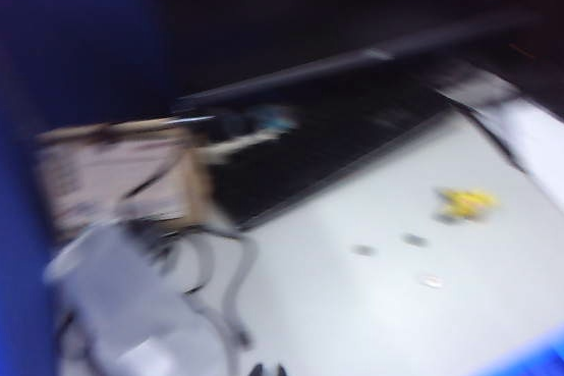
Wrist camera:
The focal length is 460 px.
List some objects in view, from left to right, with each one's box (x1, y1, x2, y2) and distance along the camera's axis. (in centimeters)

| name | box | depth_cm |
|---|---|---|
| cardboard box | [38, 119, 211, 239] | 61.3 |
| black cable | [120, 148, 186, 201] | 61.4 |
| black cable | [161, 231, 215, 294] | 62.5 |
| black cable | [181, 225, 258, 347] | 61.4 |
| black keyboard | [212, 70, 450, 229] | 75.7 |
| small metal nut | [352, 245, 376, 256] | 60.6 |
| small metal nut | [402, 233, 428, 247] | 61.4 |
| small white object | [419, 274, 444, 288] | 56.2 |
| yellow toy | [441, 190, 497, 219] | 63.9 |

